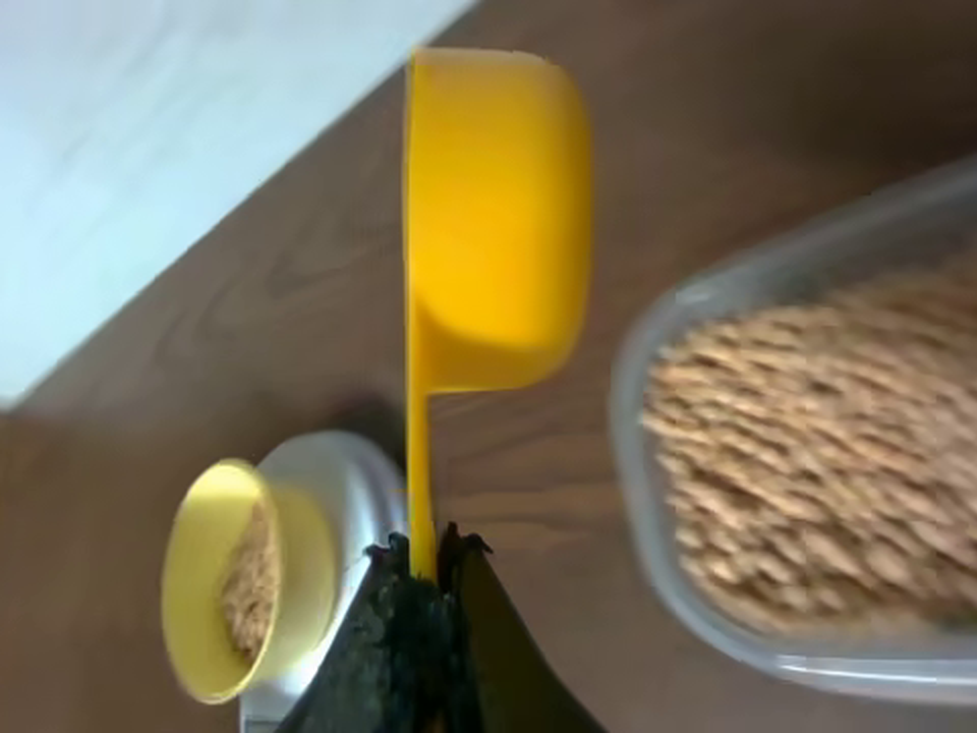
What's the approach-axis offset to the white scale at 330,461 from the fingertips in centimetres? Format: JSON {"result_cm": 24.2}
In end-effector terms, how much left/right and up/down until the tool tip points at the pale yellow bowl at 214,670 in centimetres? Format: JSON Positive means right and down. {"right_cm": -10.5, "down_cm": 22.4}
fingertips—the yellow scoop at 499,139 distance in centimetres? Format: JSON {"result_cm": 7.1}
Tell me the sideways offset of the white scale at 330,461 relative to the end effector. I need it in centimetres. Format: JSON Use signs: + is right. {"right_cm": -4.5}
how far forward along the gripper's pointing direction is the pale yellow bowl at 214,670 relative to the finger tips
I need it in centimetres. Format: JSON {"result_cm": 17.8}
